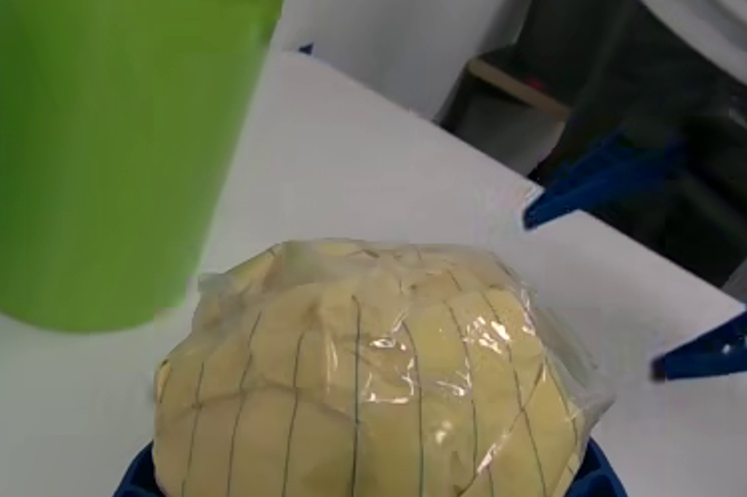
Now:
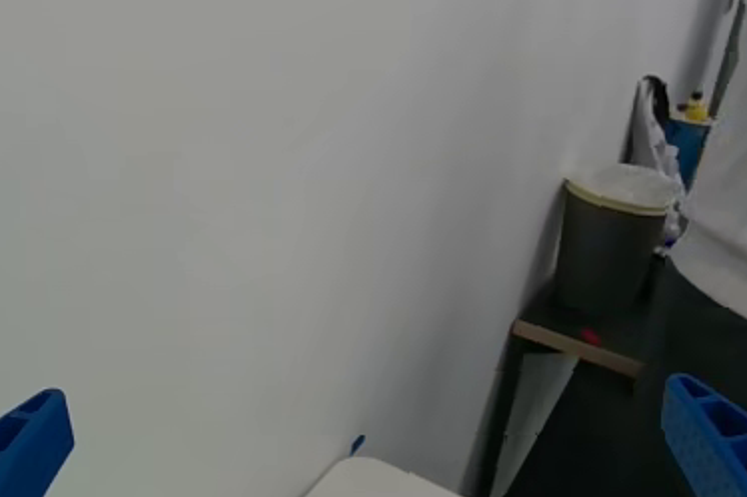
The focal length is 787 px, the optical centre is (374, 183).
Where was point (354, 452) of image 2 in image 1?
[301, 52]
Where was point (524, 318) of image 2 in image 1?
[480, 58]
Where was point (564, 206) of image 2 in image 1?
out of view
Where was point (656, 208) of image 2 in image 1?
out of view
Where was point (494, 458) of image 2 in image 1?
hidden
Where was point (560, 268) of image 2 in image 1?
[525, 28]
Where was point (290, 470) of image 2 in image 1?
hidden
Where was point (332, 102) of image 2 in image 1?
out of view
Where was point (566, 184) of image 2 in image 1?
out of view
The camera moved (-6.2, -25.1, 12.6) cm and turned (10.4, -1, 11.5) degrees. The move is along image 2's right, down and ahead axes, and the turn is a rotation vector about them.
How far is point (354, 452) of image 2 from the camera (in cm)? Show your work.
Match in image 1: (301, 52)
Lens distortion: small
Without the rotation = (301, 52) rotated by (-10.4, 1, -11.5) degrees = (305, 211)
Disparity in y = 211 − 452 = -241 px
Pixels from centre = 211 − 183 = 28 px
Depth = (focal length × move down − pixels from centre × move ahead) ÷ disparity = (787 × (-25.1) − 28 × 12.6) ÷ (-241) = (-19753.7 − 352.8) ÷ (-241) = -20106.5 ÷ (-241) = 83.4 cm
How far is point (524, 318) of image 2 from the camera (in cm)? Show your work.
Match in image 1: (480, 58)
Lens distortion: small
Without the rotation = (480, 58) rotated by (-10.4, 1, -11.5) degrees = (480, 181)
Disparity in y = 181 − 318 = -137 px
Pixels from centre = 181 − 183 = -2 px
Depth = (focal length × move down − pixels from centre × move ahead) ÷ disparity = (787 × (-25.1) − (-2) × 12.6) ÷ (-137) = (-19753.7 − (-25.2)) ÷ (-137) = -19728.5 ÷ (-137) = 144.0 cm
